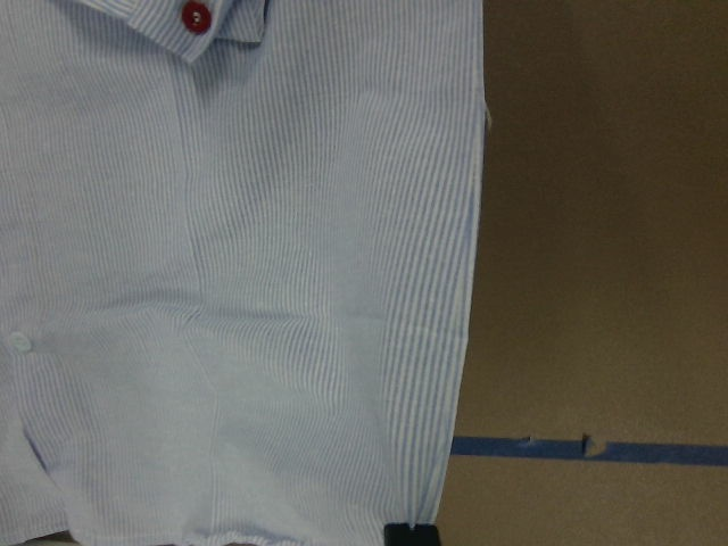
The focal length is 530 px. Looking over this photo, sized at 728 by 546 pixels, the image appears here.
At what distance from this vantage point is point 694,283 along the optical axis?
222 mm

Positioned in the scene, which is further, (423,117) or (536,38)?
(536,38)

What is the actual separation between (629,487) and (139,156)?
0.278 meters

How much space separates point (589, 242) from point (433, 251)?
9.1cm

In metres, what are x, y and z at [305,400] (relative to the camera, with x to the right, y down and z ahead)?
(-0.025, 0.054, 0.220)

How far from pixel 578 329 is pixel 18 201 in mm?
283

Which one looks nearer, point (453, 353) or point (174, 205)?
point (453, 353)

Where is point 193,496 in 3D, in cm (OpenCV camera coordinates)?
(-8.4, 11.0, 25.7)

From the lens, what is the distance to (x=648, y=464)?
241 mm

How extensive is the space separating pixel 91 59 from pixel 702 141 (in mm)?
273

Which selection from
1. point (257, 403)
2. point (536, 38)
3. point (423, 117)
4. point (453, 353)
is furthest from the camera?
point (257, 403)

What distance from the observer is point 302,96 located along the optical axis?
0.724 feet

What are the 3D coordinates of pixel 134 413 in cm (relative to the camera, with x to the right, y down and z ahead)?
(-11.5, 7.1, 26.3)

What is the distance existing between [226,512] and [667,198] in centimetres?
24.0

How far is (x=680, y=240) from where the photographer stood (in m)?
0.220

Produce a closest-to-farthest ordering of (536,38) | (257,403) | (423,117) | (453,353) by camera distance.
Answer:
(453,353)
(423,117)
(536,38)
(257,403)

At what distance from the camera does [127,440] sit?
26.4 cm

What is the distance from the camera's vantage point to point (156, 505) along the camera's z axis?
0.262 m

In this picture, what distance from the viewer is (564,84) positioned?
218 millimetres

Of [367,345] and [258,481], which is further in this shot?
[258,481]

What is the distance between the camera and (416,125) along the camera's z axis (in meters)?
0.189

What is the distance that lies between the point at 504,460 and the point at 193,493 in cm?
15.2

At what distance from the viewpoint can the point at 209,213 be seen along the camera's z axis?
23.9cm
